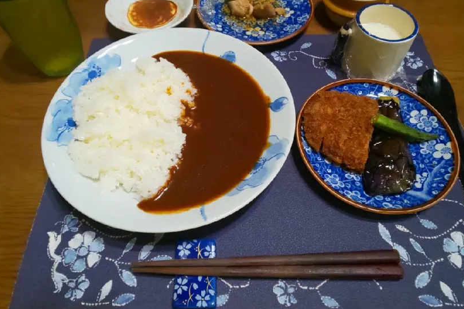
Physically, the wooden chopstick at (284, 272) is about 207 millimeters in length.
The depth at the wooden chopstick at (284, 272) is 303 millimeters.
In this image, the depth of the glass of green tea at (32, 9) is roughly 377 millimeters.
